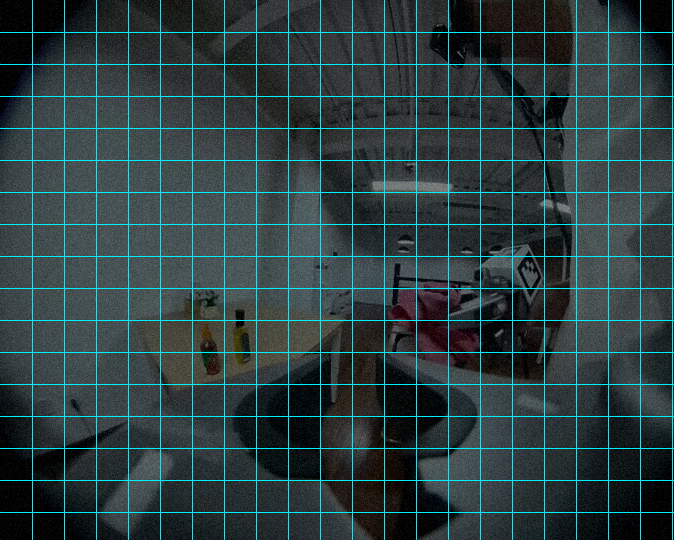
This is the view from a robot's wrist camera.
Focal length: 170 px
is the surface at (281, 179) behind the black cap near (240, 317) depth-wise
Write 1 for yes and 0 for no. 1
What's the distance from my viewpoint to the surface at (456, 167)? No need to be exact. 2.1 m from the camera.
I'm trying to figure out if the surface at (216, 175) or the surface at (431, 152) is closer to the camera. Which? That's the surface at (216, 175).
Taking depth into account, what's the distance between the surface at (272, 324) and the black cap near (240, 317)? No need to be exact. About 0.4 m, straight-line.
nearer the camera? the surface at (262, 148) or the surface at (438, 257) The closer one is the surface at (262, 148).
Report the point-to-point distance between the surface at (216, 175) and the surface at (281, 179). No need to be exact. I'd say 0.8 m.
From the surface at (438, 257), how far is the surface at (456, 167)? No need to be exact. About 2.9 m apart.
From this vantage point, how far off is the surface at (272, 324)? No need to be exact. Roughly 0.9 m.
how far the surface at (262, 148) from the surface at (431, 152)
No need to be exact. They're about 2.3 m apart.
